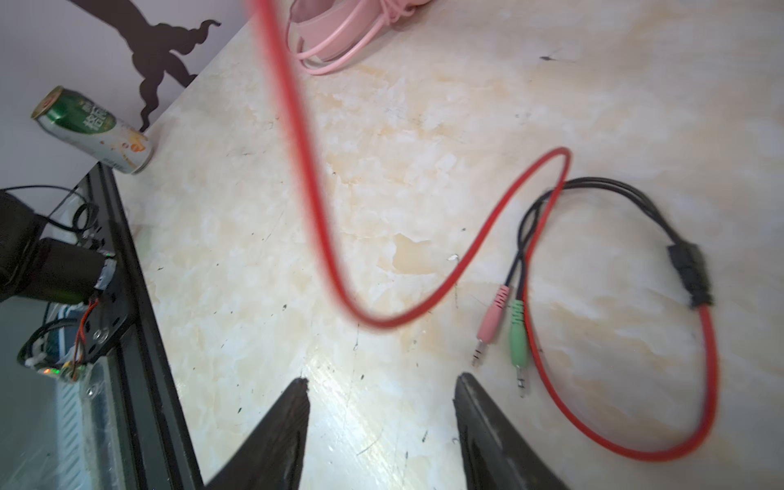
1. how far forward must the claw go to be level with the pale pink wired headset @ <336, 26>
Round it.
About 0.30 m along the axis.
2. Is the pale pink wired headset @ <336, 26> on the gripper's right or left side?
I'd say left.
